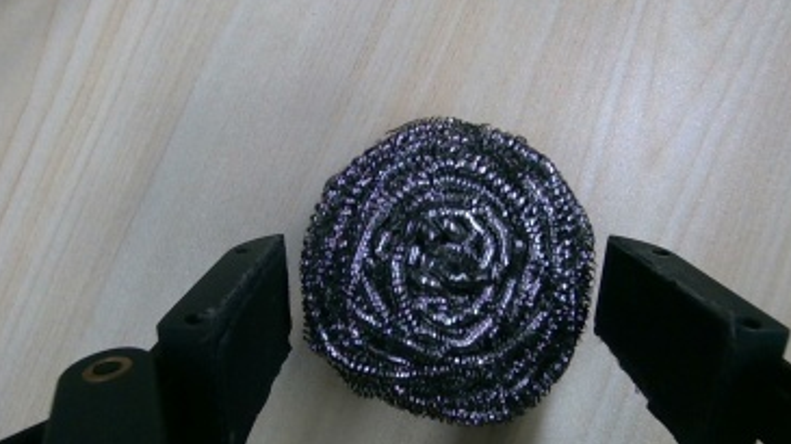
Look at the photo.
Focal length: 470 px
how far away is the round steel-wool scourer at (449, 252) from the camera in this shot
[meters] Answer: 0.083 meters.
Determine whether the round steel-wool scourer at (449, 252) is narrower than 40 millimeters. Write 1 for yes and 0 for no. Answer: 0
